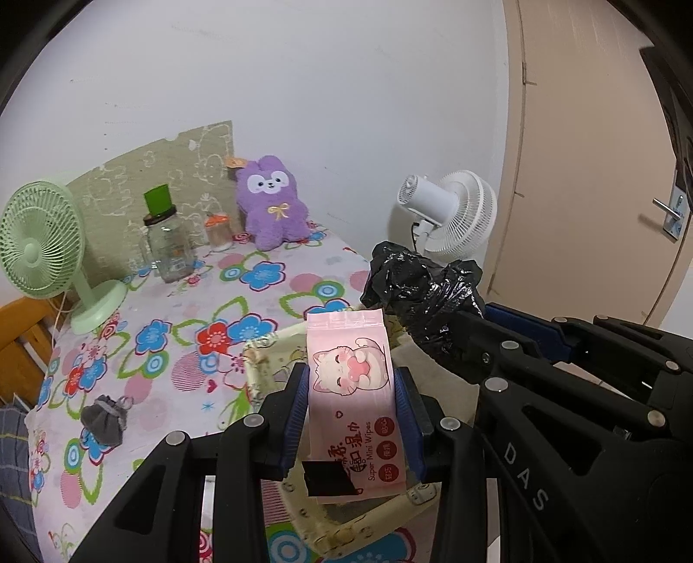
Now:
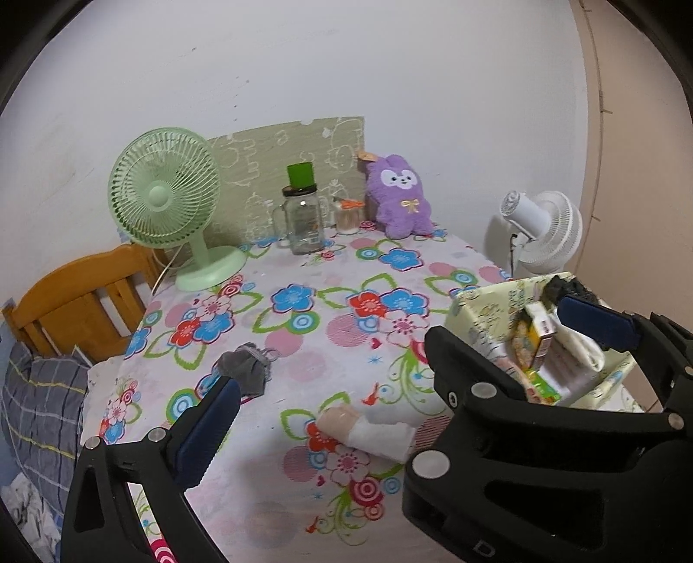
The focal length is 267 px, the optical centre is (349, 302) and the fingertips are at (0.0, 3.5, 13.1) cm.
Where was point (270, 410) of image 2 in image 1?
[126, 459]
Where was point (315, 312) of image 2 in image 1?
[166, 352]
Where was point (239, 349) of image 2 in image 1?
[94, 403]
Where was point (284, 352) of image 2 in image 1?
[137, 399]
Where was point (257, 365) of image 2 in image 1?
[109, 417]
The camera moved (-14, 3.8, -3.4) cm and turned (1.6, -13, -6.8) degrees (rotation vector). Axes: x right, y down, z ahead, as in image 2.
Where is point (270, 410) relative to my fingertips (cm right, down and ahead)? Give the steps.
Same point in image 1: (126, 459)
Lens distortion: too large to triangulate
Estimated depth ~ 26.3 cm
Right of the camera ~ -8.5 cm
Down from the camera ~ 11.6 cm
From the fingertips = (right, down, depth) - fingertips = (-8.5, 11.6, 26.3) - (0.0, 3.5, 13.1) = (-8.5, 8.1, 13.2) cm
If I closed now, would that point be between the fingertips? no
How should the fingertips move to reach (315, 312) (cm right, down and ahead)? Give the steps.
Same point in image 1: (166, 352)
Lens distortion: too large to triangulate
Estimated depth ~ 39.3 cm
Right of the camera = (x - centre x) * depth / focal length = (315 - 349) * 39.3 / 267 = -5.0 cm
Down from the camera = (y - centre y) * depth / focal length = (312 - 302) * 39.3 / 267 = 1.5 cm
From the fingertips = (right, down, depth) - fingertips = (-5.0, 1.5, 39.3) - (0.0, 3.5, 13.1) = (-5.0, -2.0, 26.2) cm
If I closed now, would that point be between the fingertips? no
